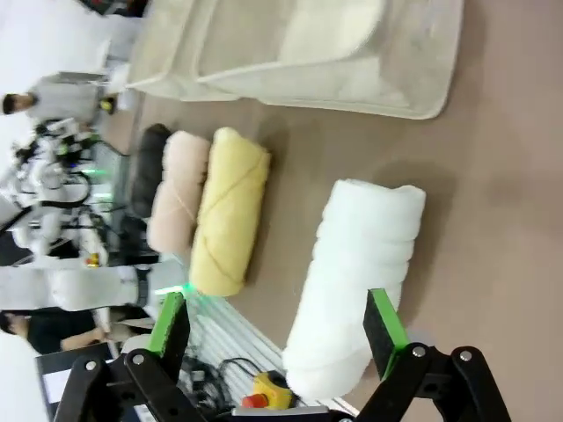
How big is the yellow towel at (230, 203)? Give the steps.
Physical size: about 21.7 cm
Opposite edges: (213, 294), (244, 138)
Size in pixels = sqrt((244 - 213)^2 + (294 - 138)^2) = 159 px
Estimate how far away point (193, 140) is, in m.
0.517
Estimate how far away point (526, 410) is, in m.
0.179
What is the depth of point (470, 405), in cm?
6.9
